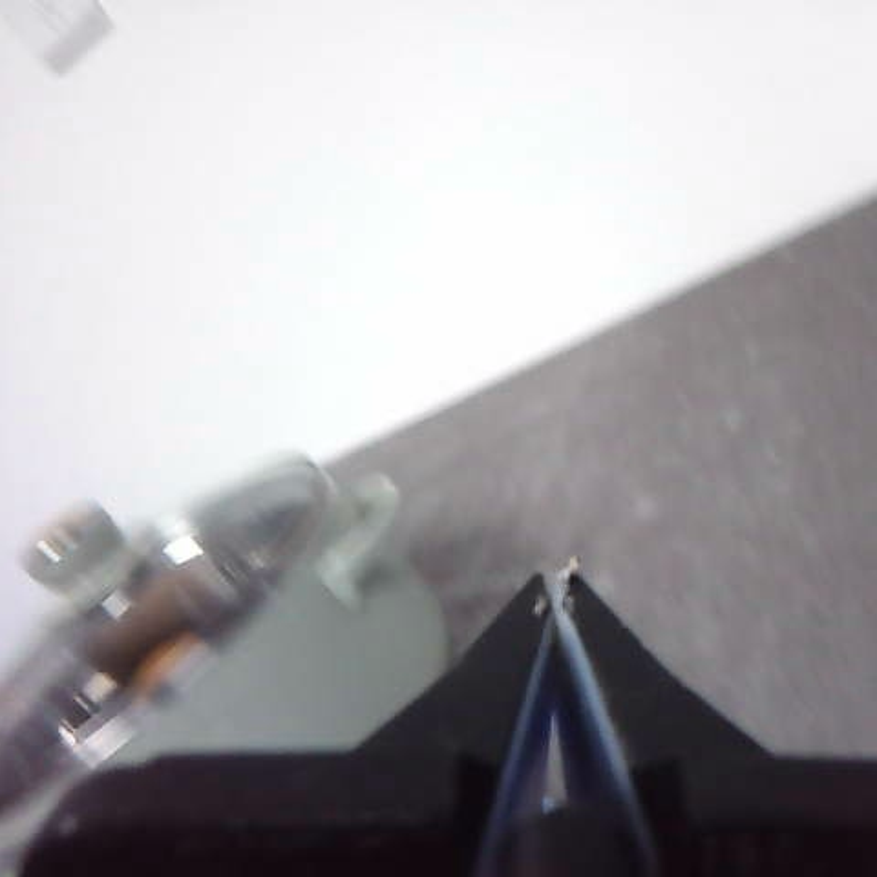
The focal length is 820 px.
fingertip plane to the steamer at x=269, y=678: 7.3 inches.
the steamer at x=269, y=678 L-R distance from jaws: 4.9 inches to the left.
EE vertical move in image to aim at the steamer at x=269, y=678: Down.
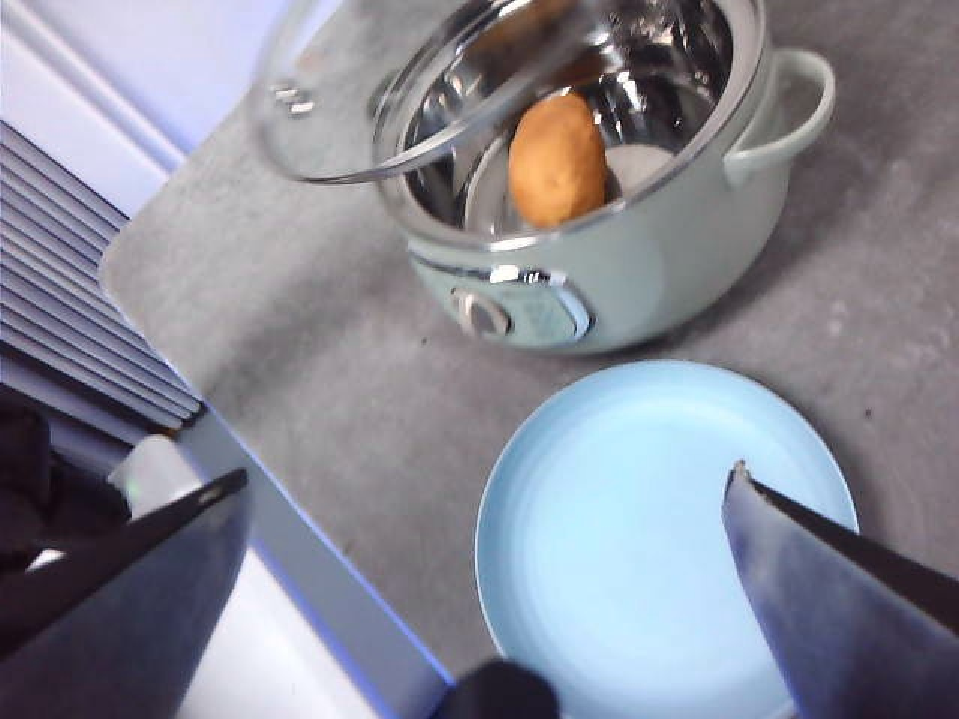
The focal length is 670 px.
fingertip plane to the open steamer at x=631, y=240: 9.0 inches.
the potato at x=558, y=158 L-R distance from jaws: 1.6 inches to the right.
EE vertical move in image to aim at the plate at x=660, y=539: Down.
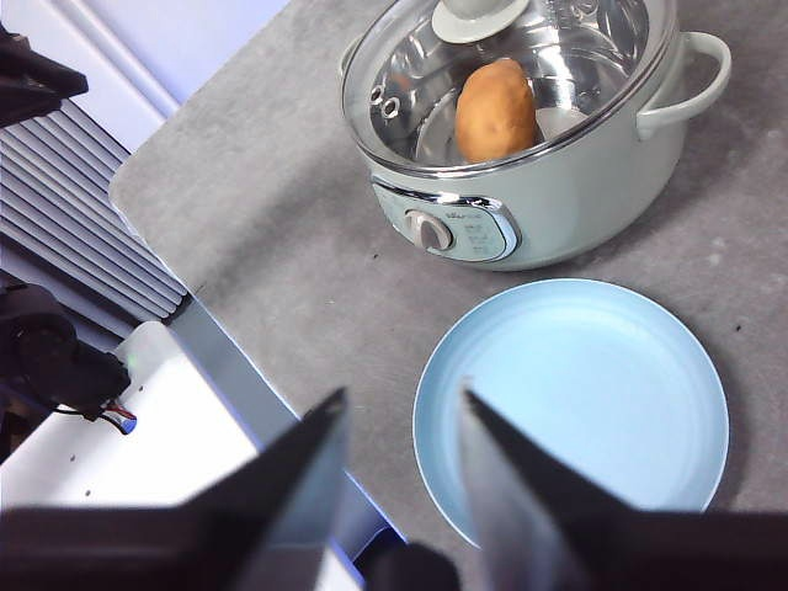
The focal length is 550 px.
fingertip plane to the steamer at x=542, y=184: 9.4 inches.
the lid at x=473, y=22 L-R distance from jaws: 1.9 inches to the right.
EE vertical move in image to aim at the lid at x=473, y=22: Up.
